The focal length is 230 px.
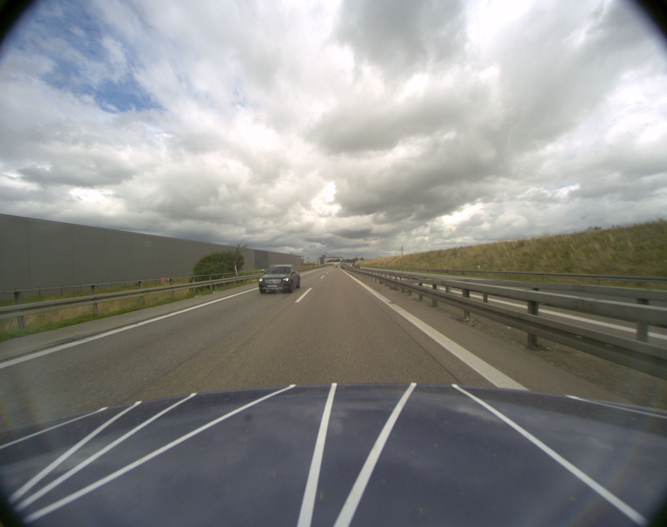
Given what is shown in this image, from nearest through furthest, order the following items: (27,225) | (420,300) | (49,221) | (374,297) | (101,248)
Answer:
(420,300) < (374,297) < (27,225) < (49,221) < (101,248)

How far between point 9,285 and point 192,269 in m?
47.6

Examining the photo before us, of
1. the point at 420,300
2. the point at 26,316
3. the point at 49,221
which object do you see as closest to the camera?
the point at 26,316

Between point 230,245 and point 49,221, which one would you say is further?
point 49,221

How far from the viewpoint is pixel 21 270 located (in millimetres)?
44683

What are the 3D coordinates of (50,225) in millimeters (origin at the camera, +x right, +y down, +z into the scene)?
(-59586, -8425, 49022)

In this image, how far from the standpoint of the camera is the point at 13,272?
43594mm

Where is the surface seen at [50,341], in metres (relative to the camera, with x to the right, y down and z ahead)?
(-7.15, 1.90, 5.88)

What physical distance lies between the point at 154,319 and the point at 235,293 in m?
7.01

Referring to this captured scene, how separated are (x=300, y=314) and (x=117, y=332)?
16.7 feet

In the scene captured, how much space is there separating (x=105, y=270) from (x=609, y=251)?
309 ft

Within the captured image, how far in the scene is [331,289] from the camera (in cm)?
1554

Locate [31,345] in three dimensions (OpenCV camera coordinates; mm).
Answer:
(-7171, 1886, 5540)

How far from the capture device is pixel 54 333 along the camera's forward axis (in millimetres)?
6704

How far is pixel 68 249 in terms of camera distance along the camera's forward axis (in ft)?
171

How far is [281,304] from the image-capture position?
33.8 ft

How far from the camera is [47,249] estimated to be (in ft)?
159

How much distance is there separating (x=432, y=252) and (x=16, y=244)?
93.3 m

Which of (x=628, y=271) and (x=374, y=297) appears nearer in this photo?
(x=374, y=297)

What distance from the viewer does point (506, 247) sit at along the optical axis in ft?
129

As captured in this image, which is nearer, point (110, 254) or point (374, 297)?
point (374, 297)

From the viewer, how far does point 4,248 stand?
1669 inches

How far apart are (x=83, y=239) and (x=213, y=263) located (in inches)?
2167
